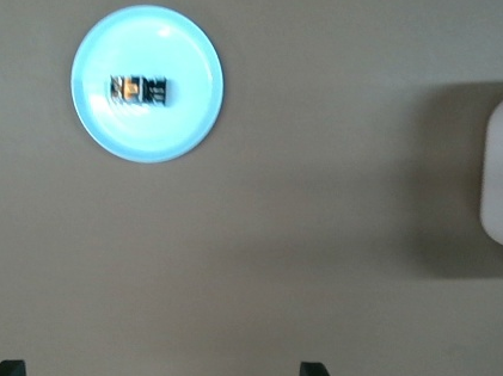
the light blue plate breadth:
18.5 cm
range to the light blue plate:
56.7 cm
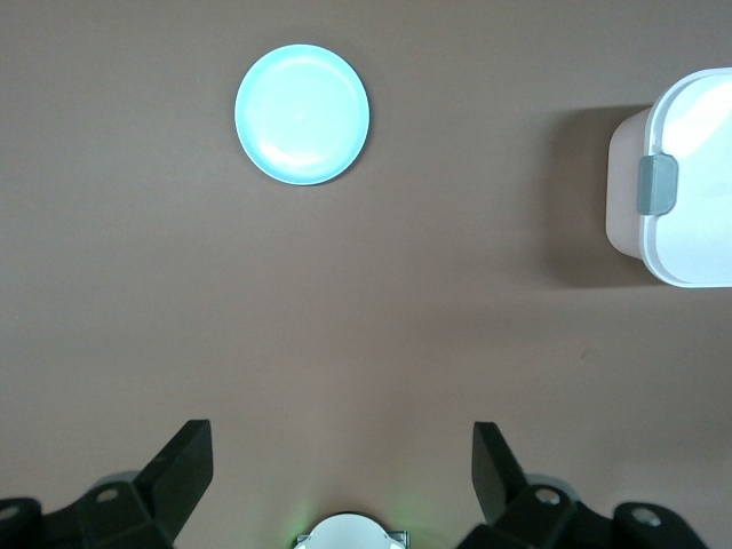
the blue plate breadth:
18.5 cm
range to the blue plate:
61.6 cm
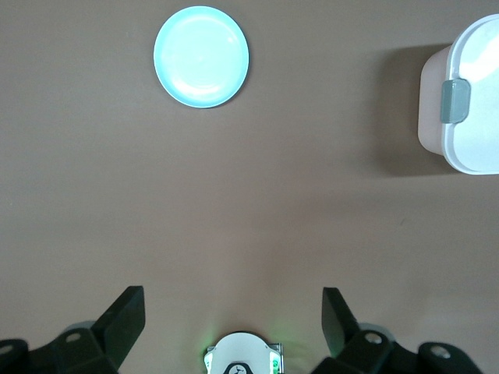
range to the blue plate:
59.1 cm
